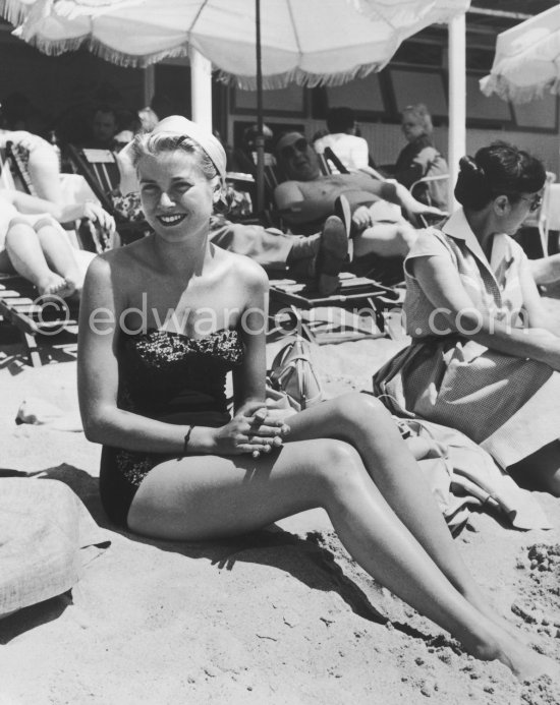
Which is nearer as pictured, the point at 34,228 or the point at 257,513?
the point at 257,513

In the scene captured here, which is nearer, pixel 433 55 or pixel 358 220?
pixel 358 220

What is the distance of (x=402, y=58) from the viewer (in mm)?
13320

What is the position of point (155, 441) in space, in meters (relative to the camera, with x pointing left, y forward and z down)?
(0.36, 2.56, 0.25)

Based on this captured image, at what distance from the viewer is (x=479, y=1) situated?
12.4 meters

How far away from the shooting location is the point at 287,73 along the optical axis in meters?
7.64

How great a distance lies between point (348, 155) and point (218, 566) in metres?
6.82

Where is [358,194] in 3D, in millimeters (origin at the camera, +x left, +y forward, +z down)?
(-656, 7461, -1312)

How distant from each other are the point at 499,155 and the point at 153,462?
1.91 m

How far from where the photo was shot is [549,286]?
26.4ft

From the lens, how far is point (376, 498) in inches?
94.7

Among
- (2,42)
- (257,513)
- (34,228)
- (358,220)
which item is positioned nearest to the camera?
(257,513)

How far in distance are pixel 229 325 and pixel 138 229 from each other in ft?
14.1

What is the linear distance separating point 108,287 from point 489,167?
175 cm

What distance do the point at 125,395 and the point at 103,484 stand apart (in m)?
0.28

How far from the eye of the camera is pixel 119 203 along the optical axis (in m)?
7.05

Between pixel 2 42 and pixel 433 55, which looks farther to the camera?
pixel 433 55

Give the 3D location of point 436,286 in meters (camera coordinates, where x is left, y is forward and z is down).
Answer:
(-0.62, 3.54, -0.26)

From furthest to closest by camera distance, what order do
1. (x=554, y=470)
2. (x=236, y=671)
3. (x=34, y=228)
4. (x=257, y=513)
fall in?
(x=34, y=228)
(x=554, y=470)
(x=257, y=513)
(x=236, y=671)

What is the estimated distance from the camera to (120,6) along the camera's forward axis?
5656 mm

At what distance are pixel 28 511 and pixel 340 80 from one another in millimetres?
5729

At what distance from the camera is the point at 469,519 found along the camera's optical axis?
320 centimetres

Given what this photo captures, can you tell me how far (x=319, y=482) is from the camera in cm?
245
